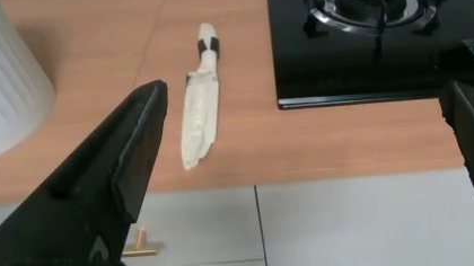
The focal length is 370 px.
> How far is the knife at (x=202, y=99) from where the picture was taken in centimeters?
Roughly 40.9 cm.
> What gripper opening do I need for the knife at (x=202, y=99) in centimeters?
Roughly 3.6 cm.
